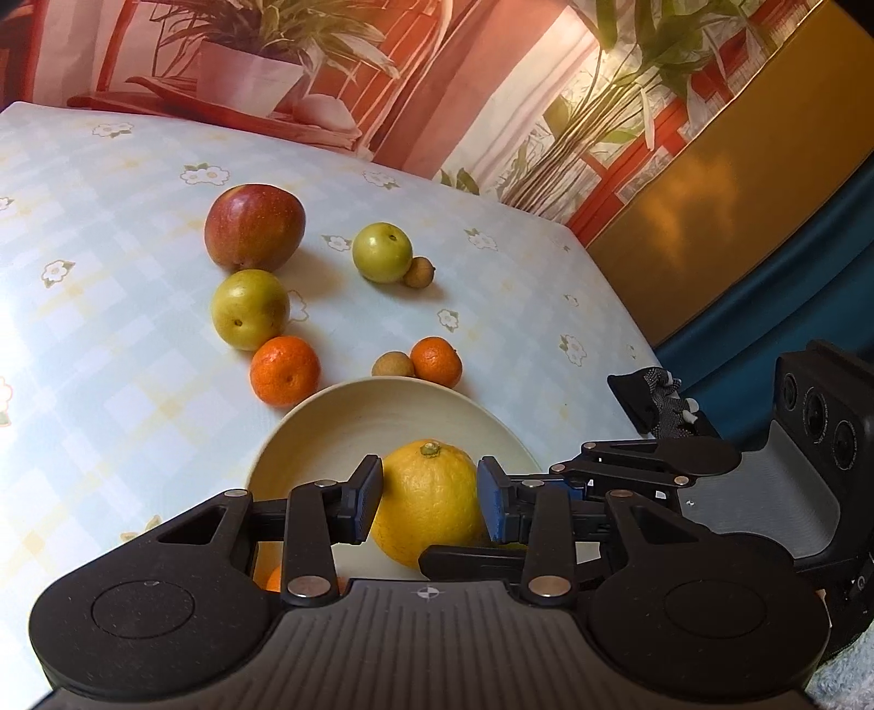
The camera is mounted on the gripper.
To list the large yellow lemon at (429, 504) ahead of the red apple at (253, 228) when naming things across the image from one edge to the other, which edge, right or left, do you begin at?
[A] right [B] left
A

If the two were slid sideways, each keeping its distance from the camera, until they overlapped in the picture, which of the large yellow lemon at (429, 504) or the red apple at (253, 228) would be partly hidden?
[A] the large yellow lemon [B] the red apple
B

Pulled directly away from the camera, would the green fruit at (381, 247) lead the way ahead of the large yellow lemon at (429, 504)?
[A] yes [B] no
A

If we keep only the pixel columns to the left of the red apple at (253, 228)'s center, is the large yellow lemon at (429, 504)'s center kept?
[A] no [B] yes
A

